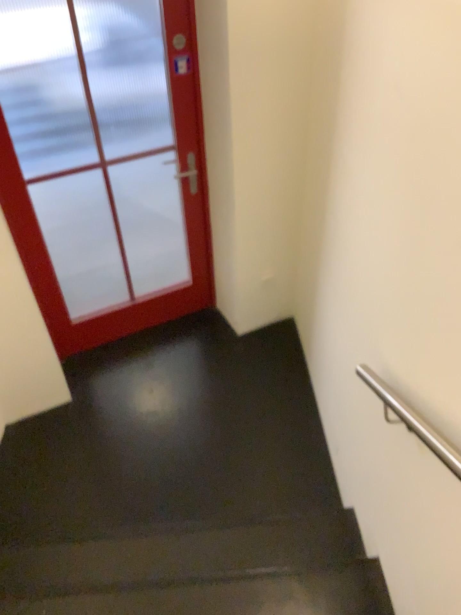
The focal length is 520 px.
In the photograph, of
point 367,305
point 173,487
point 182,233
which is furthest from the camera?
point 182,233

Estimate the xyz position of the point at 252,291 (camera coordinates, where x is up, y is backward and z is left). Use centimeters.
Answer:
(9, -299, -12)

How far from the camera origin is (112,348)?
10.3ft

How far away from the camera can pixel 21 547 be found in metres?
2.14

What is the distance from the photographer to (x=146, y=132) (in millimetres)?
2953

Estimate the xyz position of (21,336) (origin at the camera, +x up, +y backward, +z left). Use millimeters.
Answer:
(-145, -2465, 997)

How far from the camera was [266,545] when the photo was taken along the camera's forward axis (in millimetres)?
2037

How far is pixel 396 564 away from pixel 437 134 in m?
1.29

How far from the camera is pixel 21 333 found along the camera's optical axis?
246 cm

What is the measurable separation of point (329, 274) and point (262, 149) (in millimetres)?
701

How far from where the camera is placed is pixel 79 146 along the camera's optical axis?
2.48 m

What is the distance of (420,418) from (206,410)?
1665mm

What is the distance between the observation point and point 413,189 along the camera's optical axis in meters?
1.27

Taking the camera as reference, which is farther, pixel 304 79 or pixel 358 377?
pixel 304 79

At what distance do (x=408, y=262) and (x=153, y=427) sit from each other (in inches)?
70.6

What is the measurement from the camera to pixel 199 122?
8.45ft

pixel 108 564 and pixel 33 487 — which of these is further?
pixel 33 487

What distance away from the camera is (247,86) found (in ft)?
7.29

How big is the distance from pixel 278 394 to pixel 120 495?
38.5 inches

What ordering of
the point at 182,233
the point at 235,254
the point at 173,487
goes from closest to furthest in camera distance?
the point at 173,487 < the point at 235,254 < the point at 182,233

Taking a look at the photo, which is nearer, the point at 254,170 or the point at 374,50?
the point at 374,50

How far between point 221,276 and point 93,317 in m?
0.78

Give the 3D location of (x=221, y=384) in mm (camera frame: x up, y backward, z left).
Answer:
(-442, -2922, 59)
